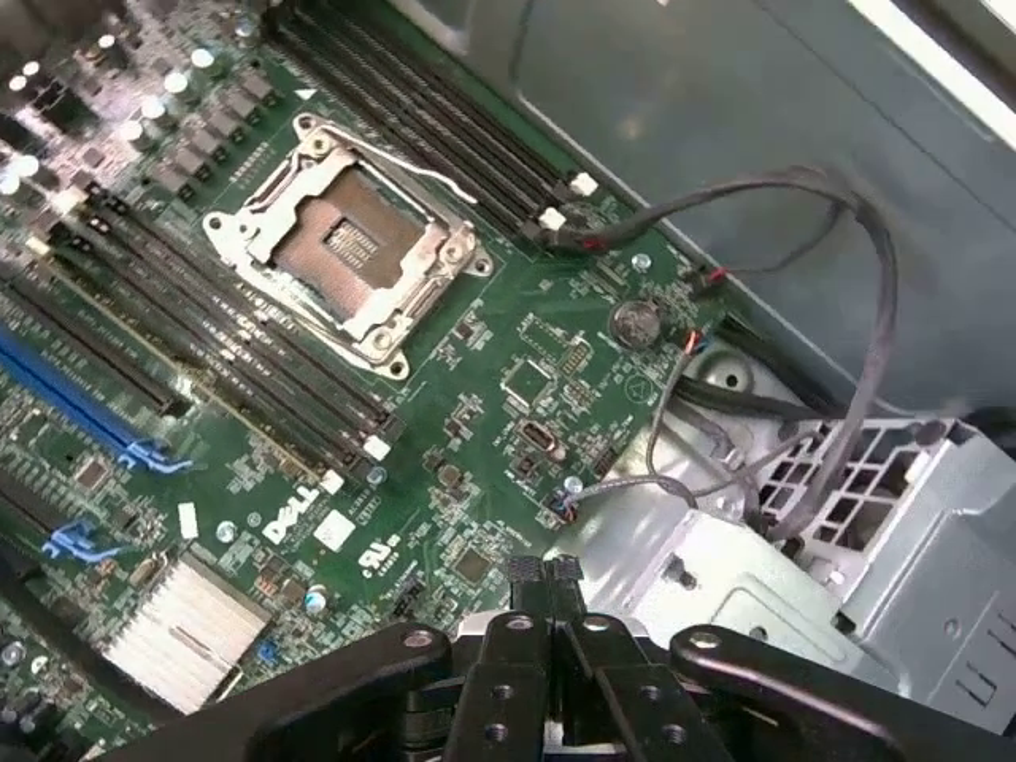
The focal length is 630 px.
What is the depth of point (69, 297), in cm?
24.4
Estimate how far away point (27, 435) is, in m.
0.240
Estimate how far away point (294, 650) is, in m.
0.247
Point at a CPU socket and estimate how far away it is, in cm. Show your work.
Location: (340, 238)
Edges: (270, 176), (431, 307)
Span in the image = √((431 - 270)² + (307 - 176)²) = 208 px
True span ≈ 8.4 cm
Depth = focal length × true span / span in the image = 630 × 8.4 / 208 = 25.4 cm
